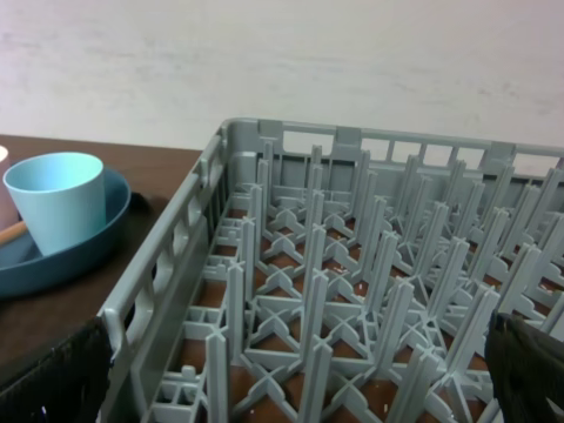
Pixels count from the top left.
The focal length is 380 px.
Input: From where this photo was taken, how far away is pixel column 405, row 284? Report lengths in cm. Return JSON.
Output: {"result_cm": 23.0}
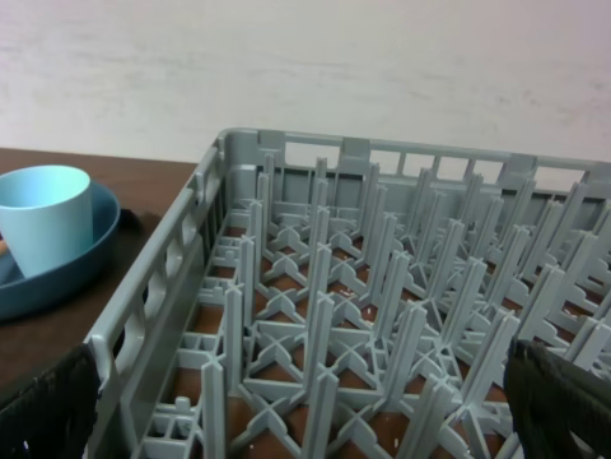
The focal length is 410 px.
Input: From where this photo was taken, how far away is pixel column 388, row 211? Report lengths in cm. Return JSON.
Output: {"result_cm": 45.9}
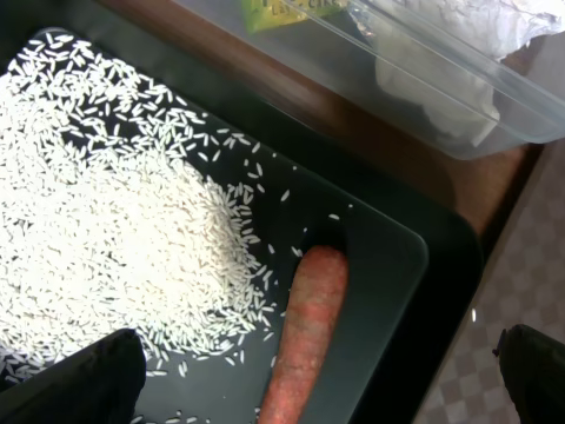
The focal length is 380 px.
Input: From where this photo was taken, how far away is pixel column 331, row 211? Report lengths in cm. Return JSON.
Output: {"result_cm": 21.5}
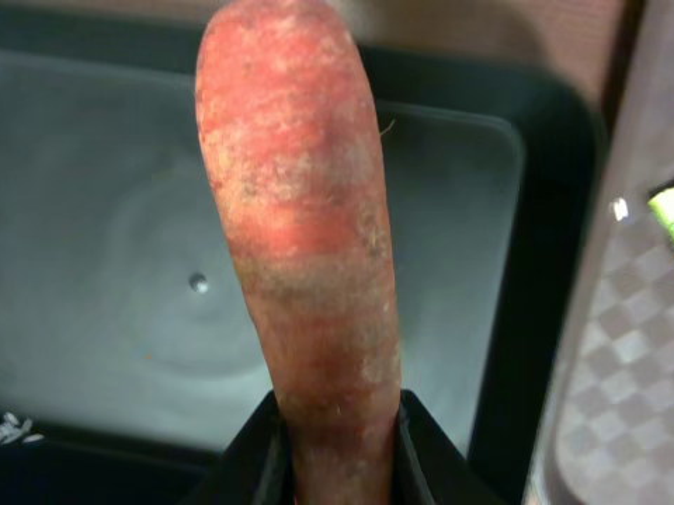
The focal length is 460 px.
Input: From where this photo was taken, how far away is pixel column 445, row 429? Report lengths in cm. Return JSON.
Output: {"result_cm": 19.2}
